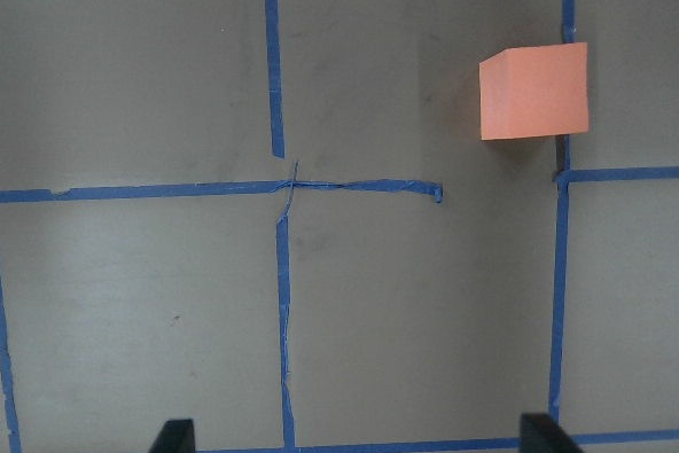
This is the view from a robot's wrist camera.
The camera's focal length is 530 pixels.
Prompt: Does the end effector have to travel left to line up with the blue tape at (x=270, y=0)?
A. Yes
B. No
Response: A.

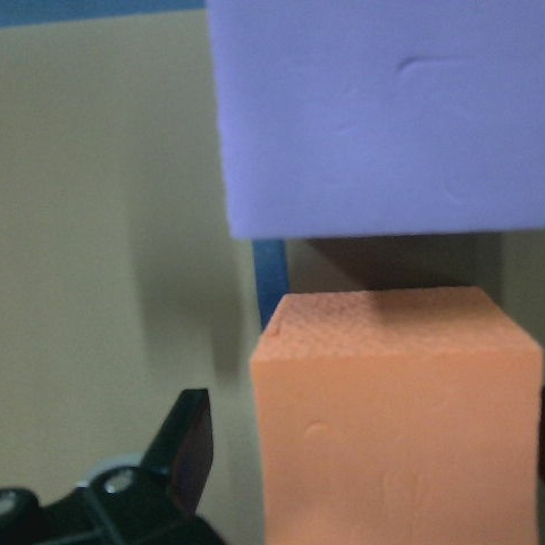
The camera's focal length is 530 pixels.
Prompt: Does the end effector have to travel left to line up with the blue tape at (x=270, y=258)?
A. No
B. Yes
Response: B.

